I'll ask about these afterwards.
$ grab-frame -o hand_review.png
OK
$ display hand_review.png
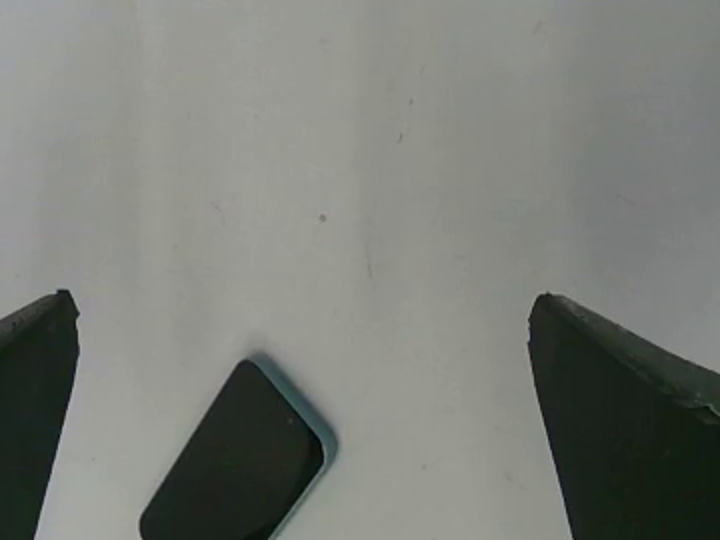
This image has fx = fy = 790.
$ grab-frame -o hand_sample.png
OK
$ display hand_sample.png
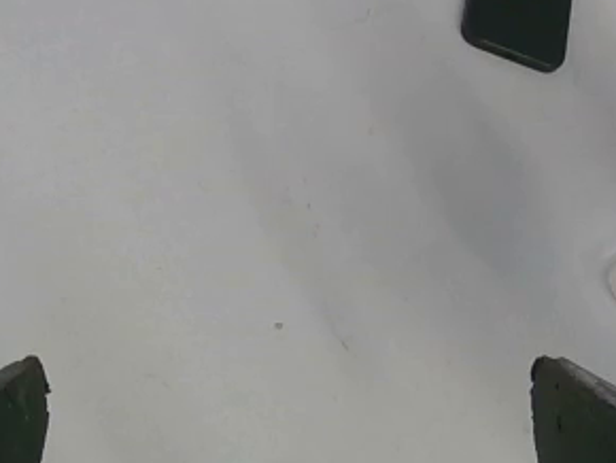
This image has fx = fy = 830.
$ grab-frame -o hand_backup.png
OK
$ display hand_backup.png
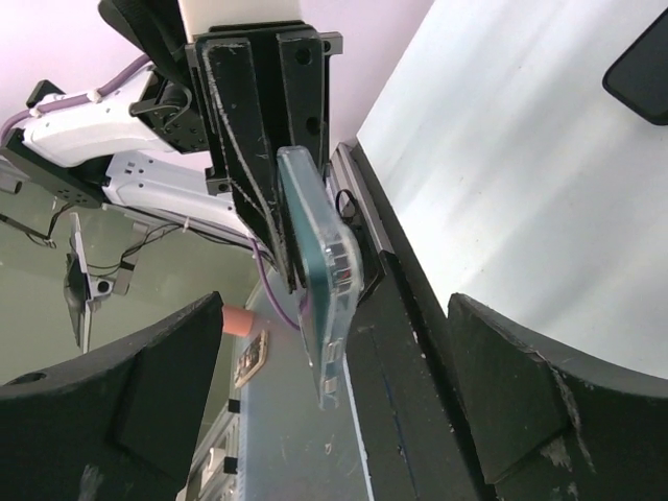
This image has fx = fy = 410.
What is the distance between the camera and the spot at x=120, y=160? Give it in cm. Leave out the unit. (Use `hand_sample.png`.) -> 43.8
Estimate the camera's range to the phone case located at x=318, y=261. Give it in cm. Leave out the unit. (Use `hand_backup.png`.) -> 14.3
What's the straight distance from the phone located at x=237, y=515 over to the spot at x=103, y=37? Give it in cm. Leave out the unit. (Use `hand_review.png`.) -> 29.1
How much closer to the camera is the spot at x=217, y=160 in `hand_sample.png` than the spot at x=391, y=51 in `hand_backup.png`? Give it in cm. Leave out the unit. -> 27.9
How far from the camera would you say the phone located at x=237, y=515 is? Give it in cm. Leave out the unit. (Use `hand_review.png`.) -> 41.3
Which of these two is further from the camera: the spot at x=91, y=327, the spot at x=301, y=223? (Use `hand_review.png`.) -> spot at x=91, y=327
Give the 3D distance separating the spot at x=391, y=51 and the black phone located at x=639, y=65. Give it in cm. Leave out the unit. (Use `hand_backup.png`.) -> 52.1
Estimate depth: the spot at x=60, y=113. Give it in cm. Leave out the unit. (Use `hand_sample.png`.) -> 43.9
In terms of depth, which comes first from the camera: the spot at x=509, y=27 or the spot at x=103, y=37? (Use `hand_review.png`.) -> spot at x=509, y=27
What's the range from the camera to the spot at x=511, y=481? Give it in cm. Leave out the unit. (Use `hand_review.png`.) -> 33.8
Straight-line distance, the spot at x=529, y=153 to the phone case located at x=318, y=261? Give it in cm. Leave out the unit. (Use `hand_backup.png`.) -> 29.5
